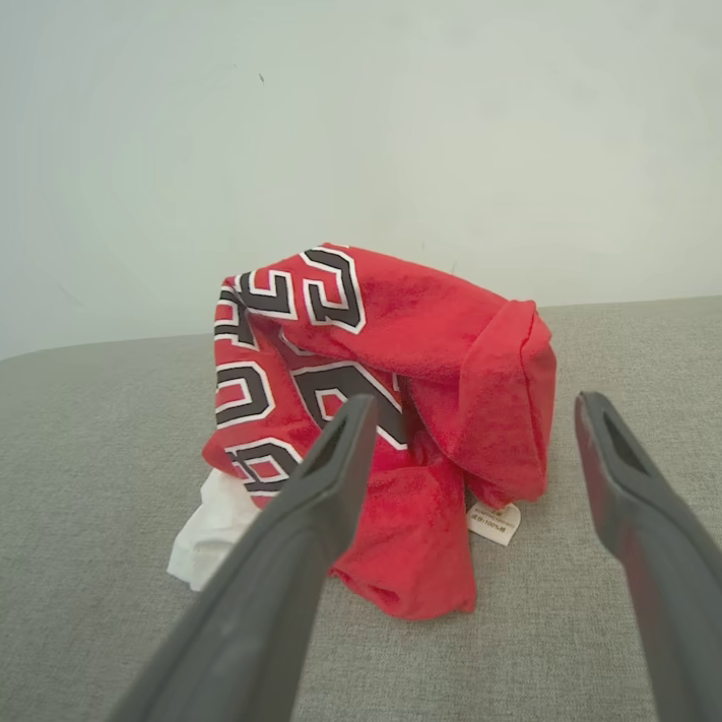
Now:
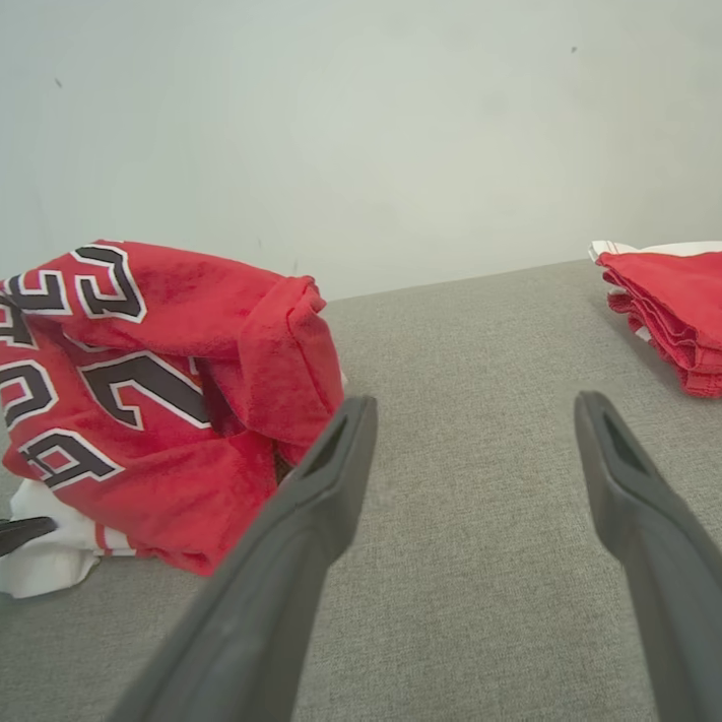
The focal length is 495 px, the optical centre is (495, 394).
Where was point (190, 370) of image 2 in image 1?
[392, 385]
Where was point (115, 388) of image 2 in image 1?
[320, 396]
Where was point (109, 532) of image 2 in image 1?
hidden
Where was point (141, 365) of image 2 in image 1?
[347, 374]
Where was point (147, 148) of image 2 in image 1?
[337, 147]
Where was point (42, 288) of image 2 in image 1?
[270, 289]
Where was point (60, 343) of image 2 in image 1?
[276, 345]
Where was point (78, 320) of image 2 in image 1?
[301, 325]
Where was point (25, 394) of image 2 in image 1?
[244, 397]
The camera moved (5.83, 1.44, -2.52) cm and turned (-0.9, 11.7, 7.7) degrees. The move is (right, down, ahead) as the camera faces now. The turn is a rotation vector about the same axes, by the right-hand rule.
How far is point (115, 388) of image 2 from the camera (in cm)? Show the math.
Match in image 1: (320, 396)
Lens distortion: too large to triangulate
Depth by eye ≈ 23.3 cm
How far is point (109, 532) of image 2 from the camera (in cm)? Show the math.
Match in image 1: hidden, so can't triangulate
Depth by eye ≈ 22.6 cm
